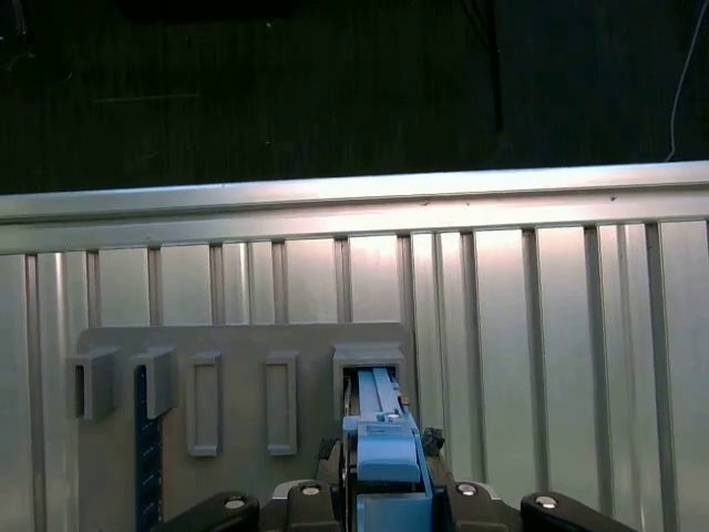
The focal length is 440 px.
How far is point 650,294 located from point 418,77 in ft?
3.13

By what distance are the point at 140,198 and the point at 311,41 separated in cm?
96.9

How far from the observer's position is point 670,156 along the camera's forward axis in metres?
1.11

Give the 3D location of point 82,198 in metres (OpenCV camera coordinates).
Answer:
(-0.170, -0.046, 0.273)

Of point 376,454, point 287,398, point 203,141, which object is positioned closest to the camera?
point 376,454

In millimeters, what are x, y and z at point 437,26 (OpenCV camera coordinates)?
(210, -617, 1092)

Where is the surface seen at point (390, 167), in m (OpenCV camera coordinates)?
(0.092, -0.257, 1.085)

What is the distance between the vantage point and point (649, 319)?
27.6 cm

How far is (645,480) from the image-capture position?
0.899 ft

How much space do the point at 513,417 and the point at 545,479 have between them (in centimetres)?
4.4

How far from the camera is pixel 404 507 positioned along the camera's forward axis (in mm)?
118

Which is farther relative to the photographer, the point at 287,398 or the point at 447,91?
the point at 447,91

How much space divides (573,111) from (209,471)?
1184mm

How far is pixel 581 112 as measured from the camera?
1.10 metres

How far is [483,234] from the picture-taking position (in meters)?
0.28

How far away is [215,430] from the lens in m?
0.26

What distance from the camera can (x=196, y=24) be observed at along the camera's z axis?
108.2 centimetres

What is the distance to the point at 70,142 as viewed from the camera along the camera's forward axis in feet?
3.54

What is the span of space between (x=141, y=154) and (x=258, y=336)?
3.259ft

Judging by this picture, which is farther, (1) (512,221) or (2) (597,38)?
(2) (597,38)

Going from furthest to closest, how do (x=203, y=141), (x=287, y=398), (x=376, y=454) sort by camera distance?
(x=203, y=141)
(x=287, y=398)
(x=376, y=454)

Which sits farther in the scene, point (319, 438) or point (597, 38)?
point (597, 38)

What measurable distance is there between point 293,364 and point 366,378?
5.9 centimetres
